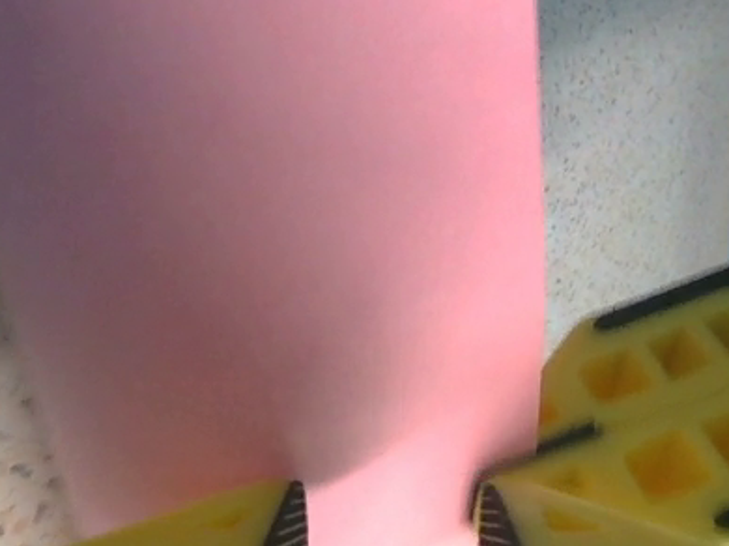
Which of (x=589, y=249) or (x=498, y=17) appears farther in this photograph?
(x=589, y=249)

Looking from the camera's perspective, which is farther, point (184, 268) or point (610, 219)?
point (610, 219)

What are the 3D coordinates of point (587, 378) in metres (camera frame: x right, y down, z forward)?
(0.040, 0.019, 0.129)

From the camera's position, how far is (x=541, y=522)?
0.253 feet

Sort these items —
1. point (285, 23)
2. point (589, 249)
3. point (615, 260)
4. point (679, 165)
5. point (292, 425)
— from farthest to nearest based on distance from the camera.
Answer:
point (679, 165) → point (615, 260) → point (589, 249) → point (292, 425) → point (285, 23)

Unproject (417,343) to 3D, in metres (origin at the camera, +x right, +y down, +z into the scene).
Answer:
(0.008, 0.010, 0.104)

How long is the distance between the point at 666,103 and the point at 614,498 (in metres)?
0.32

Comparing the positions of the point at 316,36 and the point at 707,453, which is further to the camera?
the point at 707,453

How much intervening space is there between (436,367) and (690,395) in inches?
1.75

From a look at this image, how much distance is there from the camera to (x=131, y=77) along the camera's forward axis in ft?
0.27

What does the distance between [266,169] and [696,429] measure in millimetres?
78

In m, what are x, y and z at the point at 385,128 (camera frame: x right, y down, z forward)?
(0.003, -0.018, 0.089)

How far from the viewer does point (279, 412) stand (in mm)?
101

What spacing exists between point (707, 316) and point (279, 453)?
79 millimetres

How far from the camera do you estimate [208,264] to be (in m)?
0.09

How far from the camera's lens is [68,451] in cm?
11.8

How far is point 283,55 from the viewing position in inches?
3.24

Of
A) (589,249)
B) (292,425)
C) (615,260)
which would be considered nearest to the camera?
(292,425)

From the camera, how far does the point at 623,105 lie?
32.3 centimetres

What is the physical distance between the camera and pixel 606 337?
0.434 feet

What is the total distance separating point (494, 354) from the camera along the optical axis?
0.11 meters

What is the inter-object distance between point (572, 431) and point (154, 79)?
84 mm
